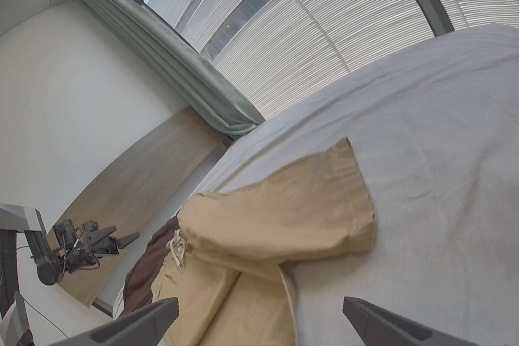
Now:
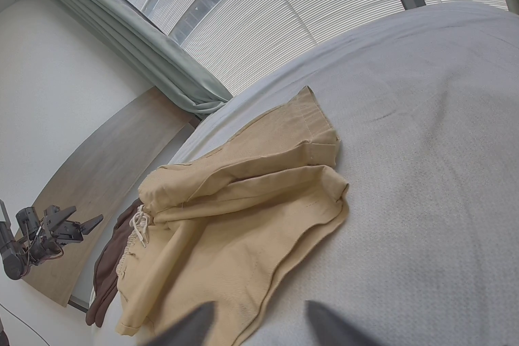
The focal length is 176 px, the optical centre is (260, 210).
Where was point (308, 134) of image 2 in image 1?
[347, 199]
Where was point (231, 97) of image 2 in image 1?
[263, 120]
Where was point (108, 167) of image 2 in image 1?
[143, 181]
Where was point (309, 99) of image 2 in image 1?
[348, 155]
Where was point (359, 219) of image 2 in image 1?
[384, 299]
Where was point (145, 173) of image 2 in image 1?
[177, 189]
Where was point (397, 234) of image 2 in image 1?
[409, 316]
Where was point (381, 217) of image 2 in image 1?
[400, 300]
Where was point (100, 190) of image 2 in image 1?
[133, 203]
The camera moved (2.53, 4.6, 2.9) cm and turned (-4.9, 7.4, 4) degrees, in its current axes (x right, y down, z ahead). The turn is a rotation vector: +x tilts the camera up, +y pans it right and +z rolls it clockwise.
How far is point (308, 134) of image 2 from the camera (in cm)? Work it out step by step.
Match in image 1: (347, 199)
Lens distortion: too large to triangulate
Depth by eye ≈ 17.5 cm
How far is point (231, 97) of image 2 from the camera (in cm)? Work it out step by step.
Match in image 1: (263, 120)
Lens distortion: too large to triangulate
Depth by eye ≈ 114.4 cm
